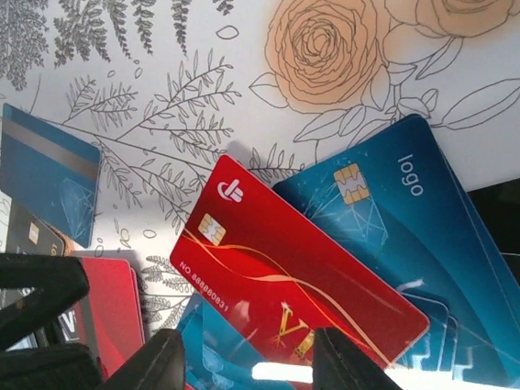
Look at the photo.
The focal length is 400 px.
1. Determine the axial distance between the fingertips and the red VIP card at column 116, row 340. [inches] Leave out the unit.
3.0
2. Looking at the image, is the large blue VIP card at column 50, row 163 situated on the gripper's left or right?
left
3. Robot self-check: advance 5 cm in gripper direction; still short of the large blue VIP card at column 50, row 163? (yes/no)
yes
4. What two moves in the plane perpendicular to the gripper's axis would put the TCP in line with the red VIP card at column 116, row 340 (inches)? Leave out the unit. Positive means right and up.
-2.7, -2.8
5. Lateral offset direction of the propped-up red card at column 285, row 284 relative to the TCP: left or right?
right
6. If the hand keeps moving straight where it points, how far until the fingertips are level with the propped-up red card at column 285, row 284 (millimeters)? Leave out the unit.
40
